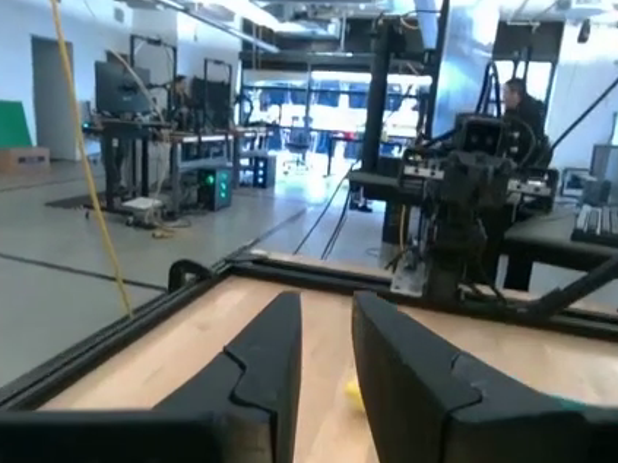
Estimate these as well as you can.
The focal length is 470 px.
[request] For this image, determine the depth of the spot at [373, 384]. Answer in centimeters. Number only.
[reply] 9.0
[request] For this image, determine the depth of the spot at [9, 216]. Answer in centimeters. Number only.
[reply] 399.7
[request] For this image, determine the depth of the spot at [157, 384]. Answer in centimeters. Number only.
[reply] 48.3
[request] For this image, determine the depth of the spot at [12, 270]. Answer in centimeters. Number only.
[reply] 281.5
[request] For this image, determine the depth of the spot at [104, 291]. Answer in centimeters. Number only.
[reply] 266.0
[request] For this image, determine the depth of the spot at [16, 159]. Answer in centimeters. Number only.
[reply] 539.2
